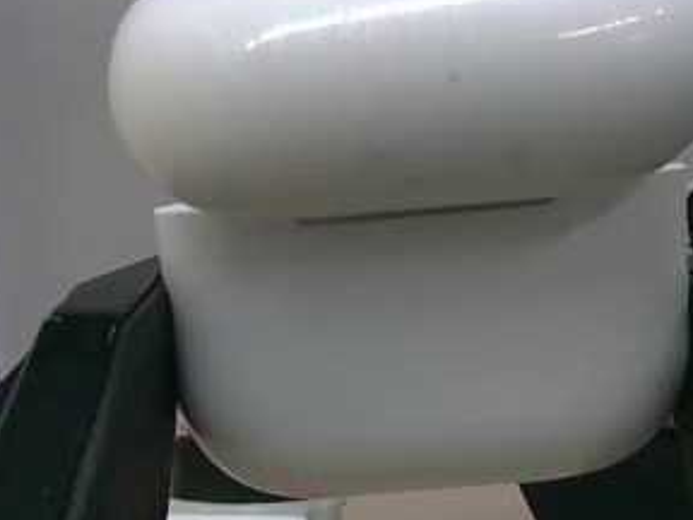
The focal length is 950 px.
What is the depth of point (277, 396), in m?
0.090
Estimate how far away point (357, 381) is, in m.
0.089
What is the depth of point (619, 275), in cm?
8.6
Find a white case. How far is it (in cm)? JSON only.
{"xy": [419, 251], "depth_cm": 8.7}
